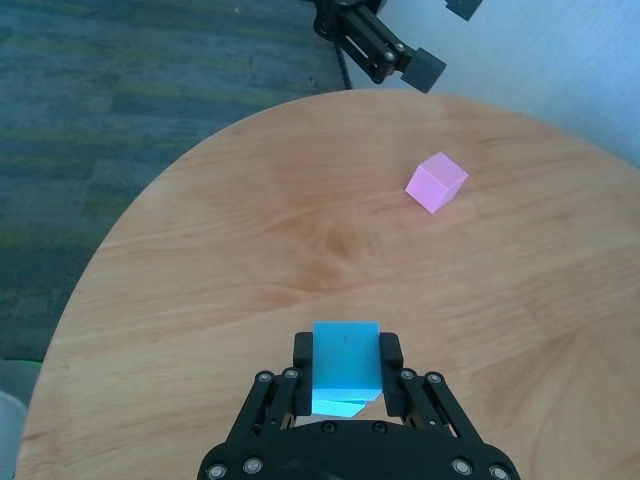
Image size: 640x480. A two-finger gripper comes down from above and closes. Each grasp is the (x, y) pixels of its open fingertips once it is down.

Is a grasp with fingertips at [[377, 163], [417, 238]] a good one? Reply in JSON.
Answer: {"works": false, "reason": "misses"}

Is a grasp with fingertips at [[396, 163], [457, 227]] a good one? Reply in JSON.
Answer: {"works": true}

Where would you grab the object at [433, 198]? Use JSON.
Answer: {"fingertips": [[387, 183], [473, 198]]}

